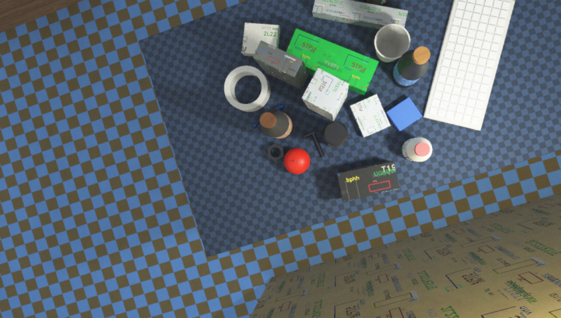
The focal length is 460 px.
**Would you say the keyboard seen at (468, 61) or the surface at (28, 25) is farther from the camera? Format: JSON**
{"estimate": "surface at (28, 25)"}

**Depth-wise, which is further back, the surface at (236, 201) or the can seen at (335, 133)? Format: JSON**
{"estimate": "surface at (236, 201)"}

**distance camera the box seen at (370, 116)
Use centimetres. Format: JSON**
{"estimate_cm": 106.7}

